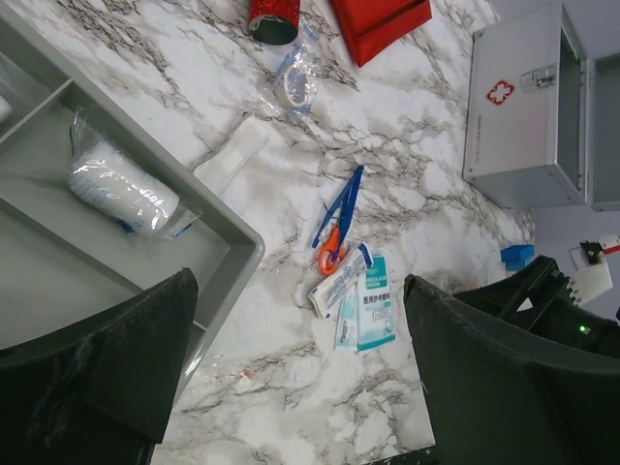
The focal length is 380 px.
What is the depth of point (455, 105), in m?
0.54
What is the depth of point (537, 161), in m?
0.47
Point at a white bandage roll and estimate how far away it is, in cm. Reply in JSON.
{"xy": [107, 179], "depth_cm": 20.1}
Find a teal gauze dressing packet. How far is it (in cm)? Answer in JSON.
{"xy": [375, 309], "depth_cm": 38.8}
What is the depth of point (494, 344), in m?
0.08
